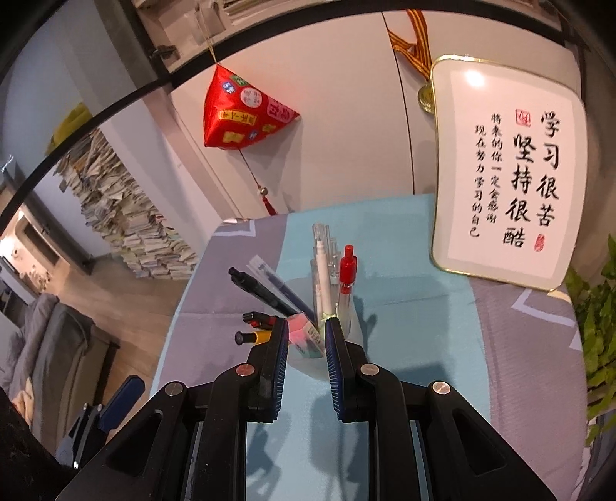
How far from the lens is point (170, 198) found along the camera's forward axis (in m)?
0.622

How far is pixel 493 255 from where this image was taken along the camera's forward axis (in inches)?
7.99

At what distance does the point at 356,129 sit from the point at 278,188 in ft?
0.874

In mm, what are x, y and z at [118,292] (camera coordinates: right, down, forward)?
(-1524, 236, 1477)

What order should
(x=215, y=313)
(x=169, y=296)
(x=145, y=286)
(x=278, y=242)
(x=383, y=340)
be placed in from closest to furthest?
(x=383, y=340) < (x=215, y=313) < (x=278, y=242) < (x=169, y=296) < (x=145, y=286)

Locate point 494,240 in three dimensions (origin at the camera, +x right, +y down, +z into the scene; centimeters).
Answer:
(20.3, -2.4, 19.7)

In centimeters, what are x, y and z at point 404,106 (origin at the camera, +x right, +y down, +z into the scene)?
(20.1, -32.2, 38.0)

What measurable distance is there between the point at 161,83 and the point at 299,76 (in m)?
0.341

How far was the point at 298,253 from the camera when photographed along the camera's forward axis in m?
0.343

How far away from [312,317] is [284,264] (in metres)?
0.155

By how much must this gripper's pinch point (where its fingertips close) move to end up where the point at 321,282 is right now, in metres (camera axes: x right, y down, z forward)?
(0.009, -0.023, 0.036)

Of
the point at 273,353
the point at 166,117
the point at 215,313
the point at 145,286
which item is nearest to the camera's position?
the point at 273,353

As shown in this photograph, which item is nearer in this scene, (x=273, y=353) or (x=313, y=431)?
(x=273, y=353)

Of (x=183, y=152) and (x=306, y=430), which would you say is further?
(x=183, y=152)

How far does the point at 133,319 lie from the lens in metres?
1.211

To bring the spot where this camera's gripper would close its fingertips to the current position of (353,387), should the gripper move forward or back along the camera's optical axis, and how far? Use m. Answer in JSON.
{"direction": "back", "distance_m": 0.056}

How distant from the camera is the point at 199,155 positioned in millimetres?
557

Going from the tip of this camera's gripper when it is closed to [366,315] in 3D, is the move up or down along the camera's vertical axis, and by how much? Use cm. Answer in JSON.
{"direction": "down", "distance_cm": 2.1}

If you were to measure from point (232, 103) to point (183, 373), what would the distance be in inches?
17.60

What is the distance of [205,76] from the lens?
375mm

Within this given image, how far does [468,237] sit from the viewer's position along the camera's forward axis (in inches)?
8.41

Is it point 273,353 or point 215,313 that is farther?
point 215,313

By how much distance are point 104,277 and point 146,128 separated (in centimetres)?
219.3

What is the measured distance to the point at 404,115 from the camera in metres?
0.397

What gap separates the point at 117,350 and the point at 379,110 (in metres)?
1.751

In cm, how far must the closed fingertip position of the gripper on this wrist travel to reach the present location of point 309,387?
13.1

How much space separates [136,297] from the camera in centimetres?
133.7
